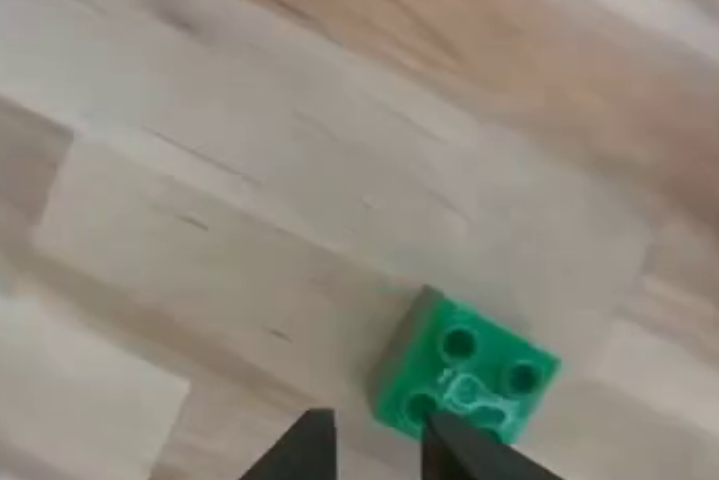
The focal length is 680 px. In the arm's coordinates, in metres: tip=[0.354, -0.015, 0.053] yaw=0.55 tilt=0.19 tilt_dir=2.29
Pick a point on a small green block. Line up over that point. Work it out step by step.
Small green block: pixel (465, 369)
Going straight down, the gripper lands at: (372, 346)
Offset right in the image ≈ 0.020 m
Offset up in the image ≈ -0.002 m
Image right, in the arm's axes = (cos(yaw), sin(yaw)) = (cos(0.55), sin(0.55)) = (0.853, 0.523)
Image up, in the arm's axes = (-sin(yaw), cos(yaw)) = (-0.523, 0.853)
Move = offset right · image right + offset up · image up = 0.020 · (0.853, 0.523) + (-0.002) · (-0.523, 0.853) = (0.018, 0.009) m
Target = tip + move = (0.354, -0.015) + (0.018, 0.009) = (0.372, -0.006) m
Length of the move = √(0.018² + 0.009²) = 0.02012 m
Already lined up (within 0.02 m)? 0.02012 ≥ 0.02, so no
